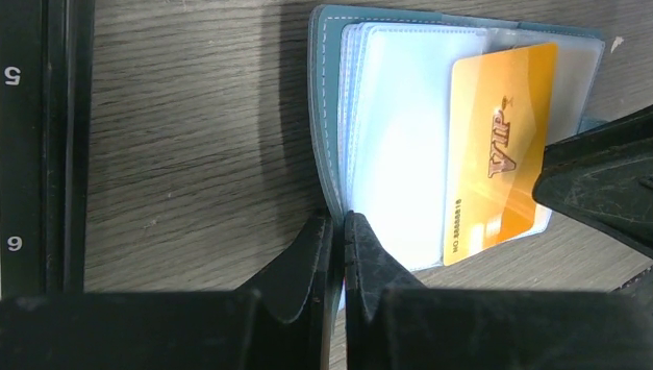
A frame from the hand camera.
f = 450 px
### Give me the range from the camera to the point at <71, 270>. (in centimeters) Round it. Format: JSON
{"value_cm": 10}

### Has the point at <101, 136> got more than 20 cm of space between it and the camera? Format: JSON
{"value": false}

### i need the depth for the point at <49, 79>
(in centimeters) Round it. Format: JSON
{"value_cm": 9}

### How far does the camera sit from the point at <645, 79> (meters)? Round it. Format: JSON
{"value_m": 0.24}

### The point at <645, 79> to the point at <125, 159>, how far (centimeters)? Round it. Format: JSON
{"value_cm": 26}

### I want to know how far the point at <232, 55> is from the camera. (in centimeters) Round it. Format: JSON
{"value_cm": 12}

